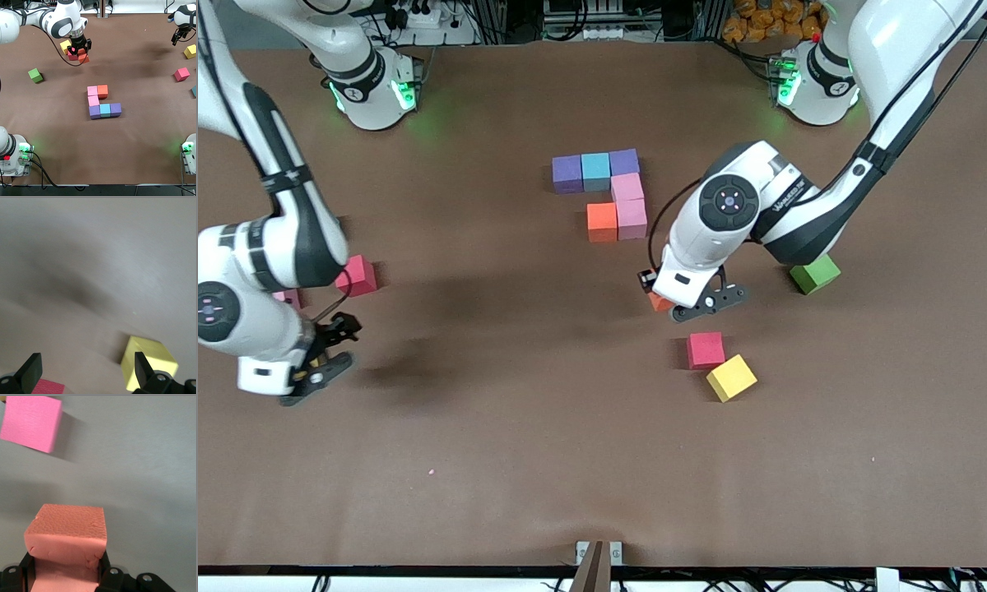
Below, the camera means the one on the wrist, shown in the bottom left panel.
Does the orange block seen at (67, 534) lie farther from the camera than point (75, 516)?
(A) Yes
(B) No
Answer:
(B)
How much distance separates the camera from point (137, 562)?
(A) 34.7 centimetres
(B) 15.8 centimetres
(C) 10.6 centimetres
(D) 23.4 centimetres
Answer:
(A)
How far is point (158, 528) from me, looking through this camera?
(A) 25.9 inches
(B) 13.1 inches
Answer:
(B)
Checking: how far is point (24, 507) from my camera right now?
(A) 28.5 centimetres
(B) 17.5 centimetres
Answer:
(A)
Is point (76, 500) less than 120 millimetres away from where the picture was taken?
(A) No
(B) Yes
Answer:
(A)
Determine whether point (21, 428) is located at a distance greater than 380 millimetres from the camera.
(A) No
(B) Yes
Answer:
(A)
